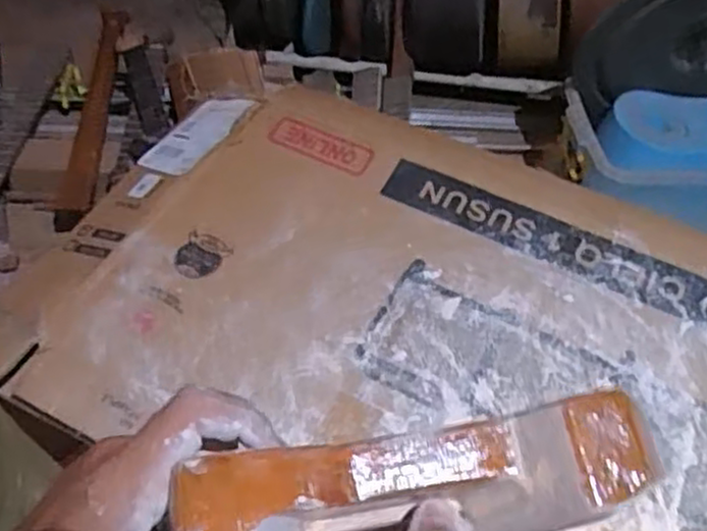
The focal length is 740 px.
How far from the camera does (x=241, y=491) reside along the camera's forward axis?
26.6 cm

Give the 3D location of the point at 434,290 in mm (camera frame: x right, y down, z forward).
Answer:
(87, 27, 798)

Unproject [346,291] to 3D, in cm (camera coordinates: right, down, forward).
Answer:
(-0.7, 2.8, 78.9)

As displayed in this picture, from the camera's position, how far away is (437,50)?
1.47 m

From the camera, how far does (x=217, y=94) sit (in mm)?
991

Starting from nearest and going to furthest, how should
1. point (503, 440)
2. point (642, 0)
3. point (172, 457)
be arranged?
point (172, 457) < point (503, 440) < point (642, 0)

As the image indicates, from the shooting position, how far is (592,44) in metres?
1.22

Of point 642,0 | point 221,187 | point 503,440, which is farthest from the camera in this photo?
point 642,0

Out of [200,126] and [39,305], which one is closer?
[39,305]

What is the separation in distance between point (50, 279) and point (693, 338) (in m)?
0.70

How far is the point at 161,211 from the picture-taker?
2.806ft

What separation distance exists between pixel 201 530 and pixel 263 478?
0.03 metres

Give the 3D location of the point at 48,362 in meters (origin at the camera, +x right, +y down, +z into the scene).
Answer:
(-0.308, 0.097, 0.746)

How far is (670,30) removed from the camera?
46.29 inches

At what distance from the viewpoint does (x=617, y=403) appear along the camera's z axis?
11.63 inches

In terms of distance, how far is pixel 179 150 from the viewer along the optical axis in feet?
3.08

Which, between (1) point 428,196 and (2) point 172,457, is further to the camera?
(1) point 428,196

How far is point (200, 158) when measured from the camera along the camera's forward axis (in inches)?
35.82

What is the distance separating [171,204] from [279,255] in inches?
5.96

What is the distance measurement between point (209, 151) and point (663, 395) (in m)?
0.58

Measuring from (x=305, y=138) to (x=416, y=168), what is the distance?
0.482 feet

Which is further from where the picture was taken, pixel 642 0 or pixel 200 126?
pixel 642 0

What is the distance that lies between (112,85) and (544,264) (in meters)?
0.98
